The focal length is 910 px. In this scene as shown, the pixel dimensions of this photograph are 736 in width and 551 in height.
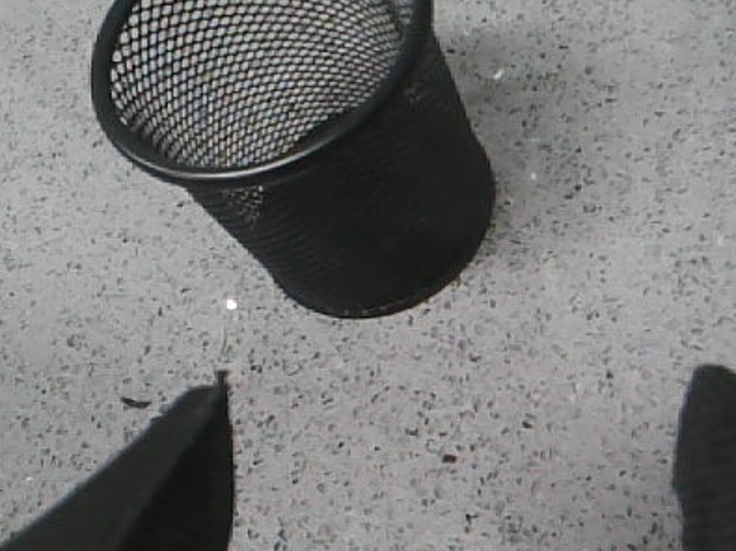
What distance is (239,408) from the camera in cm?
28.8

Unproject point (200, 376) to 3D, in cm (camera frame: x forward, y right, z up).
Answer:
(29.6, -5.2, -3.1)

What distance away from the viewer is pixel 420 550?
253 millimetres

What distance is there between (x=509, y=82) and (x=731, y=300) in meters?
0.106

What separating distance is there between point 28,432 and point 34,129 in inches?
4.84

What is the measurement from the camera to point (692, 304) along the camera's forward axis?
255 millimetres

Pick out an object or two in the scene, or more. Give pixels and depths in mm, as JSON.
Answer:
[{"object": "bucket", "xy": [302, 114], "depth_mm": 313}]

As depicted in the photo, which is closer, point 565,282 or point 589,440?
point 589,440

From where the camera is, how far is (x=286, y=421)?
0.281 m

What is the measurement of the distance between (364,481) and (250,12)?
5.50 inches

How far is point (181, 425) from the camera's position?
10.4 centimetres

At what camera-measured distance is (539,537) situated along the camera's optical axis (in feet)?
0.802

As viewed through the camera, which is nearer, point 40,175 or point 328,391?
point 328,391

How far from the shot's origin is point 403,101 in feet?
0.698

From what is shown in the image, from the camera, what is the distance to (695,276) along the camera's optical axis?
25.8 centimetres

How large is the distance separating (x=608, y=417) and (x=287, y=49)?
0.148 meters

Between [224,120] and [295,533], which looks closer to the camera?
[295,533]

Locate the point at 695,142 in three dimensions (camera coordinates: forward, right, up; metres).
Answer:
(0.275, 0.102, 0.041)
